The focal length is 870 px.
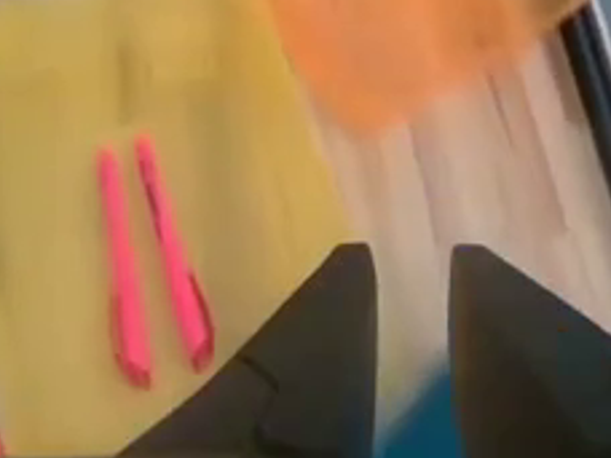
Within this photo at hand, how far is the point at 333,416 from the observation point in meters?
0.066

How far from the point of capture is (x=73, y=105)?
519mm

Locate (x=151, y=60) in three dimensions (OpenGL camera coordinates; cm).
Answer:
(-9.6, 10.6, -53.8)

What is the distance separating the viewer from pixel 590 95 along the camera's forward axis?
59.8 cm

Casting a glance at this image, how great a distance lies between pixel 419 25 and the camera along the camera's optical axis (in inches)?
23.26

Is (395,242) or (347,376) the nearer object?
(347,376)

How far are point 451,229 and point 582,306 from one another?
9.7 cm

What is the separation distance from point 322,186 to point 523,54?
202 millimetres

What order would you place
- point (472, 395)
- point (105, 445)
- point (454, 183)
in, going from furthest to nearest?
point (454, 183), point (105, 445), point (472, 395)

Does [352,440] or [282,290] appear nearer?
[352,440]

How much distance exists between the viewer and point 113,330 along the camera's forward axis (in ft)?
1.587

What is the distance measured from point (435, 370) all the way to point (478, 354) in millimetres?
437

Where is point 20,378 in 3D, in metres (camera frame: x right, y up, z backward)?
(-0.148, -0.077, -0.467)

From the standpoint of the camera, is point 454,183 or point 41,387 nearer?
point 41,387

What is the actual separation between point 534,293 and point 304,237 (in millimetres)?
435

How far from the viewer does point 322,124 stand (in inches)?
21.79

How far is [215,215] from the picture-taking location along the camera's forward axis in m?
0.517

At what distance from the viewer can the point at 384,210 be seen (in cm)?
54.5

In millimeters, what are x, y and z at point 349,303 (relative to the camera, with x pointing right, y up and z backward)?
(4, -7, -87)

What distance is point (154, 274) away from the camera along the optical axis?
1.630 feet

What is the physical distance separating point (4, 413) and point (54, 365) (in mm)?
34

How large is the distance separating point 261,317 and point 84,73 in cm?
18.2

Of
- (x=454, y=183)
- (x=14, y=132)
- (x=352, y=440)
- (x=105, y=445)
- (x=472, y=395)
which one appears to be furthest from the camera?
(x=454, y=183)
